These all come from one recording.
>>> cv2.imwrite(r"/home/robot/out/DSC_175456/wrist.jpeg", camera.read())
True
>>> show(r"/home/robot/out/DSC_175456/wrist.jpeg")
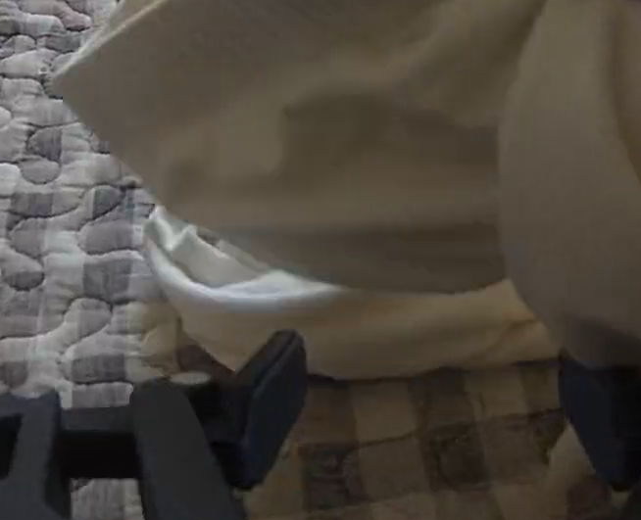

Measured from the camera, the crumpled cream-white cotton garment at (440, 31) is ninety-four millimetres away.
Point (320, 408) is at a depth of one hundred ninety-three millimetres.
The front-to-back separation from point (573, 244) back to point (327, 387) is one hundred eight millimetres.
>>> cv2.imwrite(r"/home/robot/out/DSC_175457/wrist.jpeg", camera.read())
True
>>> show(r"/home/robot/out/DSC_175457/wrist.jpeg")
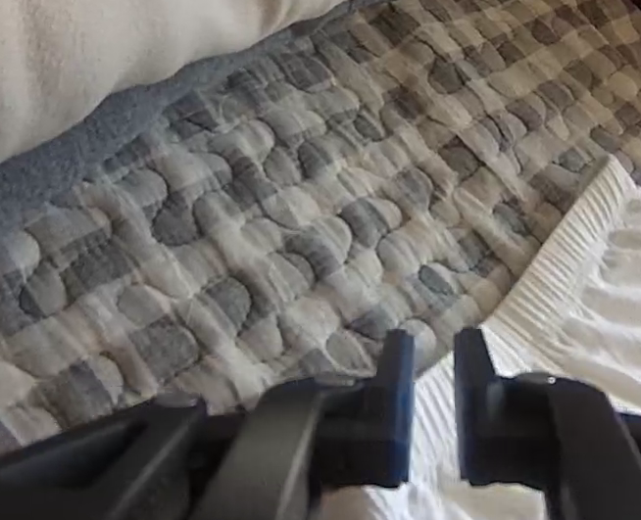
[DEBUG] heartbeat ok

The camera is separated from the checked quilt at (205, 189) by two hundred forty-nine millimetres.
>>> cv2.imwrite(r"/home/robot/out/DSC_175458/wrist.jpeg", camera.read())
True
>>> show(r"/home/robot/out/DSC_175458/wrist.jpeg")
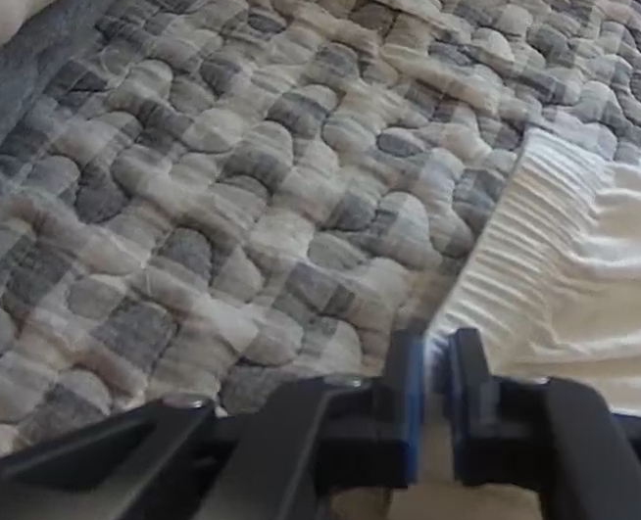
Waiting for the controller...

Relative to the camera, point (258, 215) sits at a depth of two hundred ten millimetres.
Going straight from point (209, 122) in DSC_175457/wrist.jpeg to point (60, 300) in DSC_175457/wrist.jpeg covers ninety-one millimetres.
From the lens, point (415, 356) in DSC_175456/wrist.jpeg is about one hundred eighty-one millimetres away.
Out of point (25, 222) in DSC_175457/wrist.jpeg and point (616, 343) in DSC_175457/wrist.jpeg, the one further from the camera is point (616, 343) in DSC_175457/wrist.jpeg.
